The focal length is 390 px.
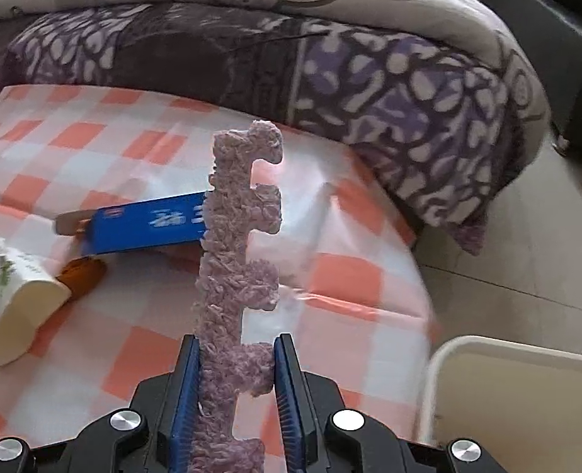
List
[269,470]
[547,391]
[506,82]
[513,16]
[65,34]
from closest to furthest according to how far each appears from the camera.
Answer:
[269,470] < [547,391] < [506,82] < [65,34] < [513,16]

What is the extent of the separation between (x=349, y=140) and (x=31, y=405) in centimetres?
43.5

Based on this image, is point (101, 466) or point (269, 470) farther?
point (269, 470)

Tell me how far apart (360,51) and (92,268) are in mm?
377

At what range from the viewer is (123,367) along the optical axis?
0.241 meters

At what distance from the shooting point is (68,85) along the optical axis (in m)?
0.508

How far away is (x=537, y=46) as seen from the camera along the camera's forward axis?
3.533 feet

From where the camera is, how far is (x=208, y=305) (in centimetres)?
12.2

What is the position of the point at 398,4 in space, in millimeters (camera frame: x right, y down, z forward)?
(150, -302, 432)

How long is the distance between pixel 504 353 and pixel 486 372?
0.072ft

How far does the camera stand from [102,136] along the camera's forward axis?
40.9 centimetres

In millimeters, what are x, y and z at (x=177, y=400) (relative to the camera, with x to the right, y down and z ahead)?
(-26, 38, 82)

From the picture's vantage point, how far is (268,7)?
482 mm

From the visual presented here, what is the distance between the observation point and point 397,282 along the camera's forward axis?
31.2cm

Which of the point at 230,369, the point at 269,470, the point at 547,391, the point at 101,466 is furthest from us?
the point at 547,391

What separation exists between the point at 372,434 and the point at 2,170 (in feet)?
1.558

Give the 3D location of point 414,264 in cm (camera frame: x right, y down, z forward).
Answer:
(12.1, 2.6, 36.4)

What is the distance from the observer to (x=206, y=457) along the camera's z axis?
101 millimetres

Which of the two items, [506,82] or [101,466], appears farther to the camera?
[506,82]

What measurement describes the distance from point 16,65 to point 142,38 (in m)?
0.276

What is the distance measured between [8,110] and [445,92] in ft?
2.063

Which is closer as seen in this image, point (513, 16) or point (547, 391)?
point (547, 391)

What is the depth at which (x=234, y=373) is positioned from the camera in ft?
0.366
